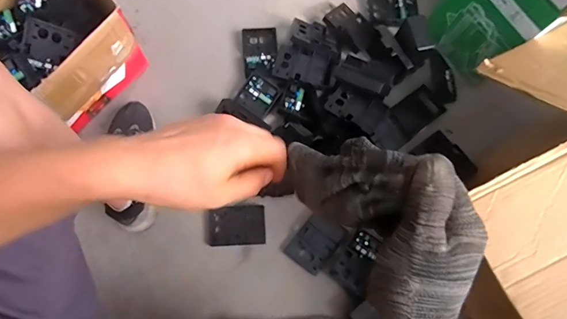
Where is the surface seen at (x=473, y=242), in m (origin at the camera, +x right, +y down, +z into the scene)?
(0.130, 0.057, 0.244)

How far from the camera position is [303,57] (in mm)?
849

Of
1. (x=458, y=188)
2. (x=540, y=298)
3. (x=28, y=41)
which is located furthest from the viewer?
(x=28, y=41)

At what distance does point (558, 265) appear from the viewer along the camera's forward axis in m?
0.481

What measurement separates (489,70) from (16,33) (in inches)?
35.87

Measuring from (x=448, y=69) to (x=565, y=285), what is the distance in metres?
0.549

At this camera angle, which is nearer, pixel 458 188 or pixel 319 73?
pixel 458 188

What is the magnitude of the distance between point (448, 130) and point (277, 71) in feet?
1.443

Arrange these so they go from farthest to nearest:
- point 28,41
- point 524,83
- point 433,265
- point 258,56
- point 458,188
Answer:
point 258,56, point 28,41, point 524,83, point 458,188, point 433,265

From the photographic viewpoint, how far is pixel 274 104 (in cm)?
82.5

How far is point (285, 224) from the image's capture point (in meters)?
0.791

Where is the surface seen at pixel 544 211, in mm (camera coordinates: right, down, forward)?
(357, 72, 493)

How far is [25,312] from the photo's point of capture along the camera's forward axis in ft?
1.289

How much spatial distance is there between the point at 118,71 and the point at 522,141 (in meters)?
0.877

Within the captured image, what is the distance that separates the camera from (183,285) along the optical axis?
0.755m

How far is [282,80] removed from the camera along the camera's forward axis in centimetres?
84.2

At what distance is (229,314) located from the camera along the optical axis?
745mm

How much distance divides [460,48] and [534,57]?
221mm

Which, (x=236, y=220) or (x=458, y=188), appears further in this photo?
(x=236, y=220)

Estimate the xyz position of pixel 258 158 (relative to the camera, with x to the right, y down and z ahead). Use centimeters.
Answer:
(-2.2, -0.1, 29.9)

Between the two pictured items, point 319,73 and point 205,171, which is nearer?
point 205,171

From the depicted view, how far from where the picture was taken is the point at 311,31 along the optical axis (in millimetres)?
854

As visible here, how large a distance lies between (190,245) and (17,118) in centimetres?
45.6
